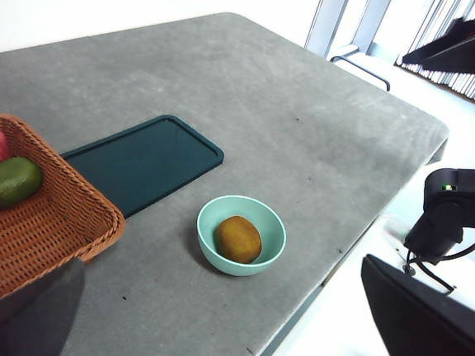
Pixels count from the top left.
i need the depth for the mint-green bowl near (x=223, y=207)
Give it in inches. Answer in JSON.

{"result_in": 20.9}

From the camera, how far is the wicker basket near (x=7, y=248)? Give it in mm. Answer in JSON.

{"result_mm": 453}

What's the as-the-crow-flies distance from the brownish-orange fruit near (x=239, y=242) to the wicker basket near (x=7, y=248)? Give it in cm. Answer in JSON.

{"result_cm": 28.4}

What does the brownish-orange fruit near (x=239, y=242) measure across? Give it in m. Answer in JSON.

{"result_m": 0.060}

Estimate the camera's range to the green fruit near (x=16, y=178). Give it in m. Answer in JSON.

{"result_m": 0.475}

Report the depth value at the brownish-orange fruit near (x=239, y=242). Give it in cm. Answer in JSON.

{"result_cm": 49.0}

